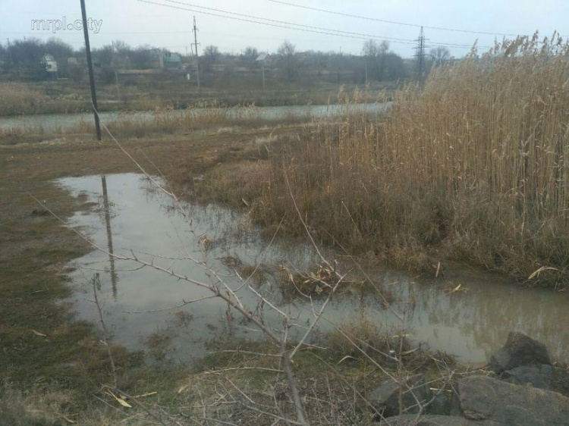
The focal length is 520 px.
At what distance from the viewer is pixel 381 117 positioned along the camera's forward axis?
8.43 m

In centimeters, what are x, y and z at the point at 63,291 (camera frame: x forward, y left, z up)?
(500, 213, -75)

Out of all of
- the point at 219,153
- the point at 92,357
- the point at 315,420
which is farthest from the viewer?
the point at 219,153

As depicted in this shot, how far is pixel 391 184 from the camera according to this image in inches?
260

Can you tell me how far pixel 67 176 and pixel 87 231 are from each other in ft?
15.9

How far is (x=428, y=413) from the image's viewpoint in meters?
2.80

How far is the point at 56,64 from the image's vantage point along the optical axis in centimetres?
3155

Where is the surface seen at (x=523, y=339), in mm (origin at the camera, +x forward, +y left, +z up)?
(3285, -1507, -802)

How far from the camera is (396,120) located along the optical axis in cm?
740

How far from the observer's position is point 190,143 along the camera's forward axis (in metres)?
15.5

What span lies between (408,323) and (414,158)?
9.71 ft

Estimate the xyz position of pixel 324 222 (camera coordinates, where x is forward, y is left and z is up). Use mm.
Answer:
(6344, -486, -116)

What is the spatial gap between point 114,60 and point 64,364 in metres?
34.4

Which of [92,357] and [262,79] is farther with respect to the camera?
[262,79]

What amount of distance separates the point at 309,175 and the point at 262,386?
4.42 meters

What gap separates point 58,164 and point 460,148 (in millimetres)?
10018

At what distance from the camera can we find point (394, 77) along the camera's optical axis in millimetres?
30422

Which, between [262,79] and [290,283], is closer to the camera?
[290,283]

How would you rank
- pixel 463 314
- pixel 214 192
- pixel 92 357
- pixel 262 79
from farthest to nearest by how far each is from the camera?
1. pixel 262 79
2. pixel 214 192
3. pixel 463 314
4. pixel 92 357

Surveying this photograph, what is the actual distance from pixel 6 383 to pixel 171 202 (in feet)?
18.7

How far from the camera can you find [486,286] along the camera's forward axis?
4.97m

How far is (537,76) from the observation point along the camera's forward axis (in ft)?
19.4

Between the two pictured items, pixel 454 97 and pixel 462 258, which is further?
pixel 454 97
